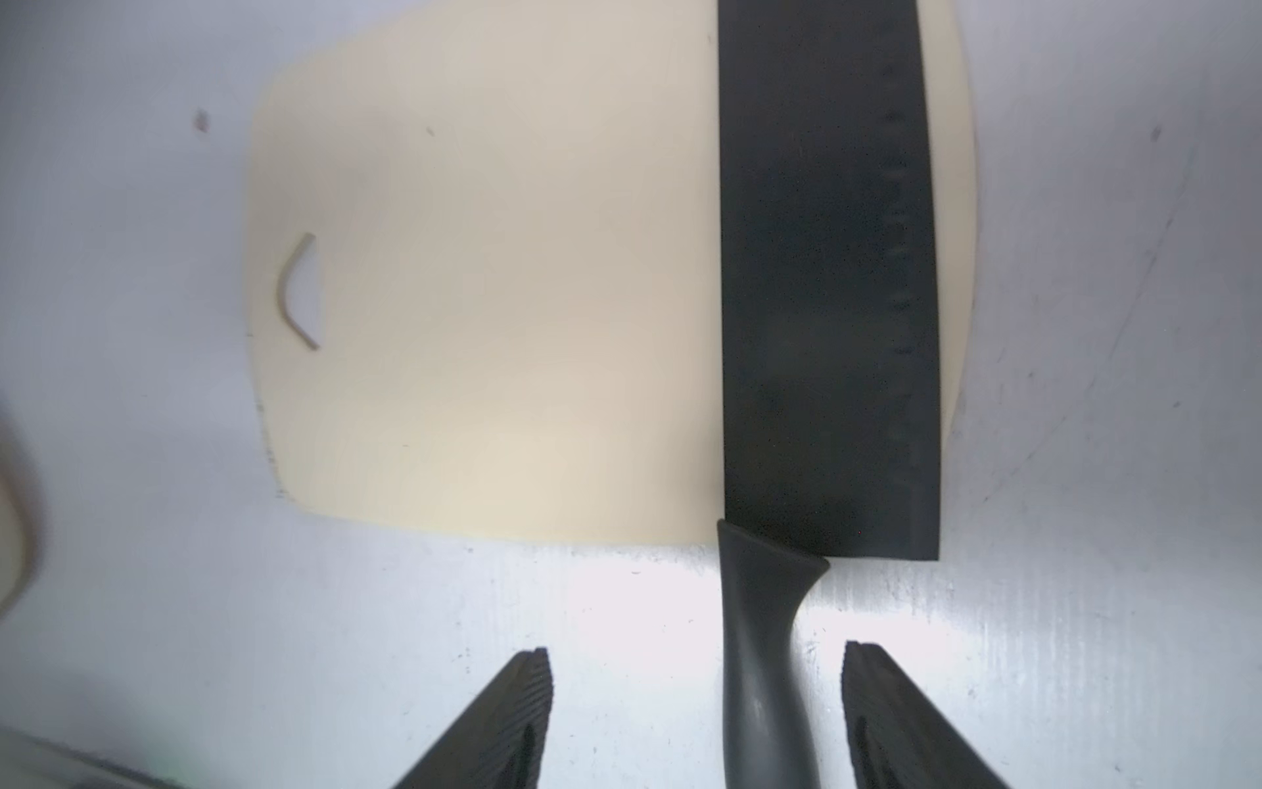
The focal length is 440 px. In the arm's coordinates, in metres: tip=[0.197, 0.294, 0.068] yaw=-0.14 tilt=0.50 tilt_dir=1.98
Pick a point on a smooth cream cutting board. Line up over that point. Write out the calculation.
Smooth cream cutting board: at (488, 152)
Going straight down, the gripper lands at: (700, 554)
Error right in the image ≈ -0.080 m
Error up in the image ≈ 0.134 m
Image right, in the arm's axes = (cos(yaw), sin(yaw)) = (cos(-0.14), sin(-0.14)) = (0.990, -0.140)
Image up, in the arm's axes = (-sin(yaw), cos(yaw)) = (0.140, 0.990)
Move = error right × image right + error up × image up = -0.080 × (0.990, -0.140) + 0.134 × (0.140, 0.990) = (-0.060, 0.144) m
Goal = tip + move = (0.197, 0.294) + (-0.060, 0.144) = (0.137, 0.438) m
Length of the move = √((-0.060)² + 0.144²) = 0.156 m
Already lined up (within 0.02 m)? 0.156 ≥ 0.02, so no
